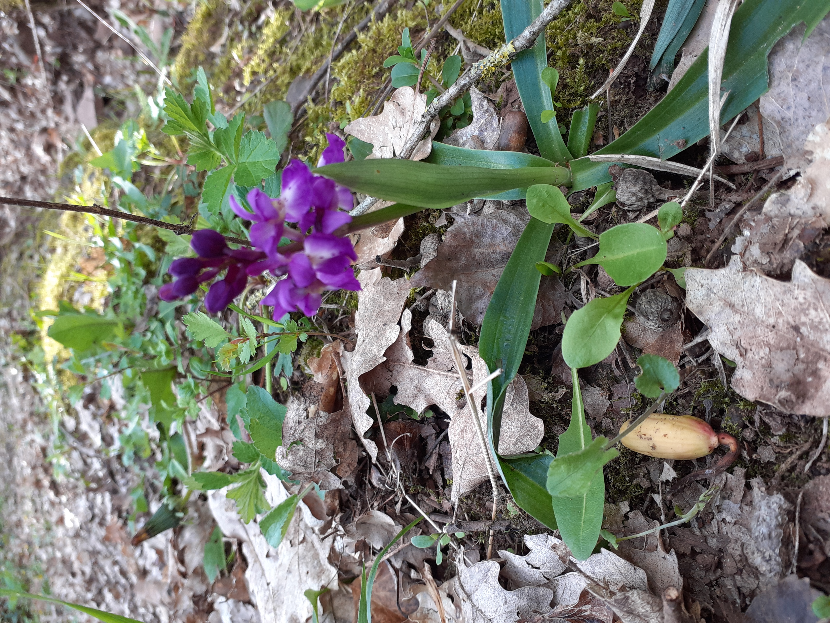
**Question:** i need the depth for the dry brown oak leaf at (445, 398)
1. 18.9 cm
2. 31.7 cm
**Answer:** 1.

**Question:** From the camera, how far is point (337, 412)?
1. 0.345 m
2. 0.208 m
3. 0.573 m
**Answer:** 2.

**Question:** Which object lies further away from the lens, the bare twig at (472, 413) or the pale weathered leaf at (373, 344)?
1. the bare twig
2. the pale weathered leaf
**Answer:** 2.

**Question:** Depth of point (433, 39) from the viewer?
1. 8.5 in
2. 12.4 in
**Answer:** 1.

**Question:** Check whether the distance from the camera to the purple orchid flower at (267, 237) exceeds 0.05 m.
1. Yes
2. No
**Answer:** 1.

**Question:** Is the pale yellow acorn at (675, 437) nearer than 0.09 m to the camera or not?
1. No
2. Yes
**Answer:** 1.

